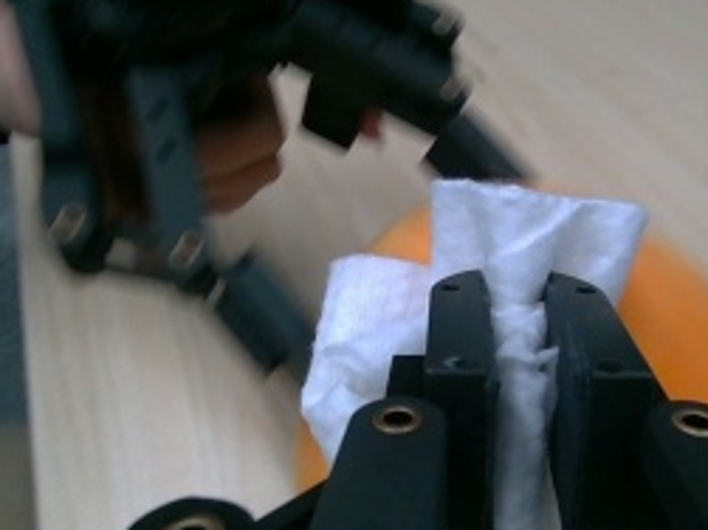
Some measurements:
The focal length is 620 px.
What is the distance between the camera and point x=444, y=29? Approximately 6.6 inches
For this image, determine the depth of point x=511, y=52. Approximately 15.4 inches
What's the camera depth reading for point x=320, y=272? Approximately 10.8 inches
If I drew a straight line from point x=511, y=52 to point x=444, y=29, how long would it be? Approximately 9.8 inches
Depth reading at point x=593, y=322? Approximately 3.1 inches
